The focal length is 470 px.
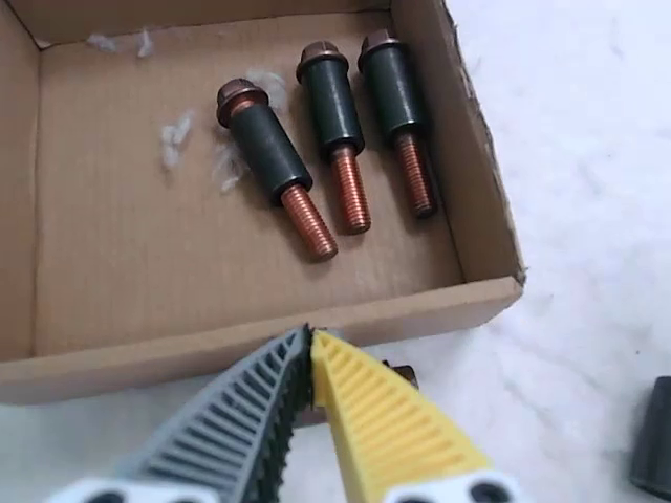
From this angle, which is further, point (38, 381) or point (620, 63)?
point (620, 63)

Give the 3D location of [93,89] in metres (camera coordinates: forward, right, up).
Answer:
(0.206, -0.104, 0.070)

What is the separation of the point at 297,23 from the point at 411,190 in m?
0.101

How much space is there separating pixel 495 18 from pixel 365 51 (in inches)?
3.18

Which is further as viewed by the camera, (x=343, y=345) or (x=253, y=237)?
(x=253, y=237)

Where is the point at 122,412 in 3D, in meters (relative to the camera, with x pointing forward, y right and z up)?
(0.160, -0.072, -0.054)

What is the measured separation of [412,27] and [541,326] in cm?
12.8

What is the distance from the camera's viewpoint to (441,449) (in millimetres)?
89

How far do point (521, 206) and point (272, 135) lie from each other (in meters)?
0.103

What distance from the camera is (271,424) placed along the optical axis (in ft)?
0.321

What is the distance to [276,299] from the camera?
0.174 meters

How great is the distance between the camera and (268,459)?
8.9cm

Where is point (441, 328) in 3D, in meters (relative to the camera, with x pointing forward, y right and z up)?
(0.162, 0.037, -0.026)

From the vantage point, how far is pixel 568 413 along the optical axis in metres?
0.161

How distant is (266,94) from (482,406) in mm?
142

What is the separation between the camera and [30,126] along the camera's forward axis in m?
0.190

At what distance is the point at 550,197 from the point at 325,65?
105mm

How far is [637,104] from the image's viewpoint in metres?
0.212

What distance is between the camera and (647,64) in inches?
8.69

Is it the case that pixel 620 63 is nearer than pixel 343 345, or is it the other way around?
pixel 343 345

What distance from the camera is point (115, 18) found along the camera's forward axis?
0.204 m
